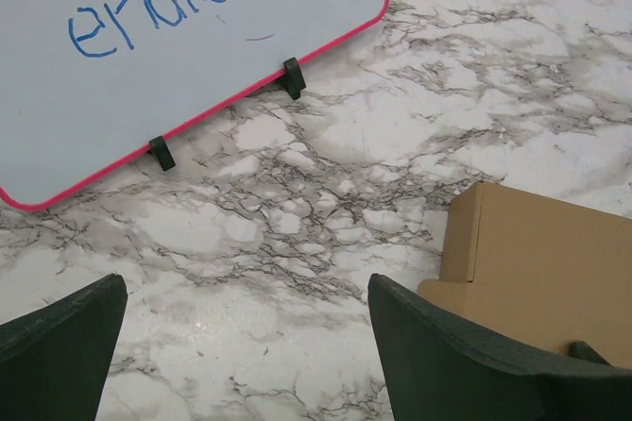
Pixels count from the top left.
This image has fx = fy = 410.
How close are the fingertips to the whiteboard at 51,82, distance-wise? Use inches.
10.6
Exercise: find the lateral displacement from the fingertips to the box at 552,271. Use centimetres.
right by 24.1
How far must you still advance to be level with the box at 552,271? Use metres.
0.104
